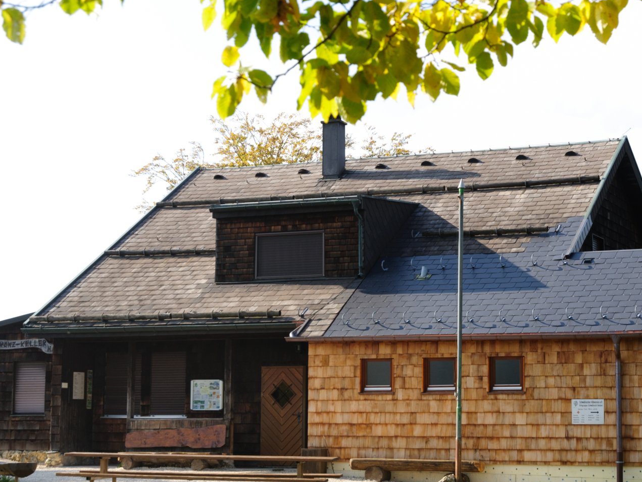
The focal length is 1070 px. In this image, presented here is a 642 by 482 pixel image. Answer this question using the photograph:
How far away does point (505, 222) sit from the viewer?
22.7 metres

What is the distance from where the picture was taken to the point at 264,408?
72.2ft

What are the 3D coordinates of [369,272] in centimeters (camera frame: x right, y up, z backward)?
(103, -67, -2232)

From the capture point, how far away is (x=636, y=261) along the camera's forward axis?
19.6m

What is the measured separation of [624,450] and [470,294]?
411 centimetres

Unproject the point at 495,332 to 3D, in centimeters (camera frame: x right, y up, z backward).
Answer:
(304, -158, -1845)

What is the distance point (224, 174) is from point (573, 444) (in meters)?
14.6

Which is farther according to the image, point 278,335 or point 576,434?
point 278,335

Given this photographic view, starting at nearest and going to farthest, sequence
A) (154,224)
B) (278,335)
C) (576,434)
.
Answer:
(576,434)
(278,335)
(154,224)

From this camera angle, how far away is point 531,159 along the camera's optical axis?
1010 inches

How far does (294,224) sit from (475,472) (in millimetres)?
7319

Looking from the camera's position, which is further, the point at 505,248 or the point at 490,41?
the point at 505,248

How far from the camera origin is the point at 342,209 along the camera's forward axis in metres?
22.8

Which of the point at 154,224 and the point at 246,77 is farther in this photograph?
the point at 154,224

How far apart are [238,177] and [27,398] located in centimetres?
856

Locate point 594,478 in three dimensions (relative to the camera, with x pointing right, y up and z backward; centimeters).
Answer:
(461, -399, -1780)

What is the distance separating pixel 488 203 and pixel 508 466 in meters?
7.28

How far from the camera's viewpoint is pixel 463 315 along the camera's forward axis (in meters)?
19.2

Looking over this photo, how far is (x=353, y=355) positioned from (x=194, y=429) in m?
4.07

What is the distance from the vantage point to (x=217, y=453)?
21.6 meters

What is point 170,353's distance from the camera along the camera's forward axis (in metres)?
23.0

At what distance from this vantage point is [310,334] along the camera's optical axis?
2009 centimetres

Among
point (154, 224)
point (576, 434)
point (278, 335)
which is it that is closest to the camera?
point (576, 434)
